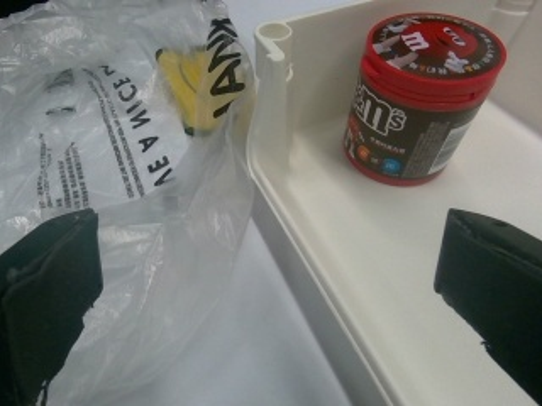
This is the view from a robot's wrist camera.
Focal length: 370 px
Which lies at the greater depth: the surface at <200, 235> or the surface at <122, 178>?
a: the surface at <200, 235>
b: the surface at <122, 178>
b
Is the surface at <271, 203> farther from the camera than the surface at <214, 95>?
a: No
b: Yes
a
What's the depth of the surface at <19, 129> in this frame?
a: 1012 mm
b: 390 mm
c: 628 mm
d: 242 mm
d
